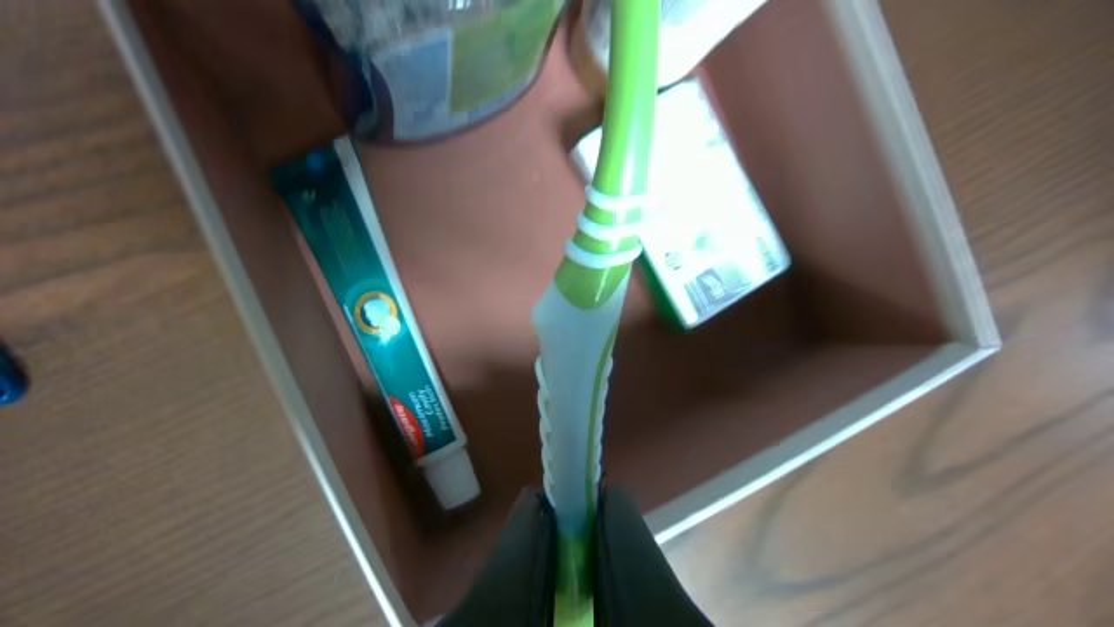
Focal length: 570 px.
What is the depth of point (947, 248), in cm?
17.4
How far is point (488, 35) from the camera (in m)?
0.147
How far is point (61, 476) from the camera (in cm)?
20.1
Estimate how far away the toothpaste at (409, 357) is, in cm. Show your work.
Physical size ≈ 14.5 cm
Endpoints: (308, 154), (478, 494)
Size in the image = √((478 - 308)² + (494 - 154)²) = 380 px
Depth = focal length × physical size / size in the image = 570 × 14.5 / 380 = 21.8 cm
